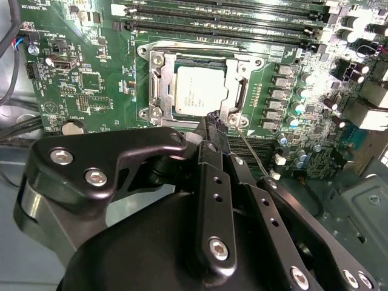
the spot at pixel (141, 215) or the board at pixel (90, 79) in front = spot at pixel (141, 215)
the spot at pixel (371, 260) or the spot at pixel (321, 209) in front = spot at pixel (371, 260)
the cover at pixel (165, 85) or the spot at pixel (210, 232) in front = spot at pixel (210, 232)
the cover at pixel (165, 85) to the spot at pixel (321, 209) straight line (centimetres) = 18
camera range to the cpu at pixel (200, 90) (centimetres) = 20
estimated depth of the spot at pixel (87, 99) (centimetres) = 21
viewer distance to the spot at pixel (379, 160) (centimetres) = 21
